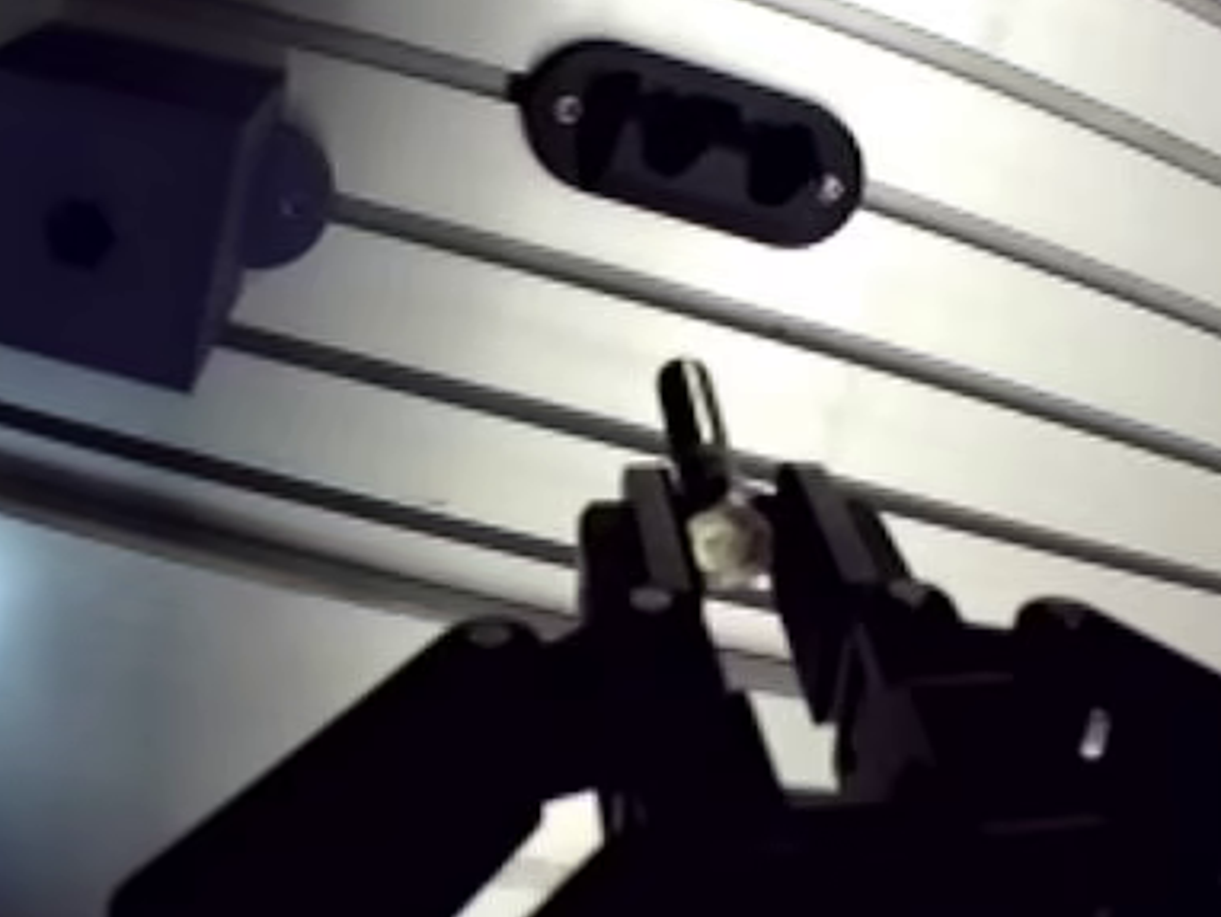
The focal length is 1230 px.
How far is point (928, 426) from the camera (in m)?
0.401
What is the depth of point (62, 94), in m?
0.280
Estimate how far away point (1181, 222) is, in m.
0.369
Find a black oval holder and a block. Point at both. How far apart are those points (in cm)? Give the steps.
Black oval holder: at (701, 142), depth: about 34.2 cm
Block: at (103, 199), depth: about 29.2 cm
Offset across the image: about 15.7 cm
Depth offset = 34.2 - 29.2 = 5.0 cm
Straight-line distance = sqrt(offset across the image^2 + depth offset^2) = sqrt(15.7^2 + 5.0^2) = 16.5 cm
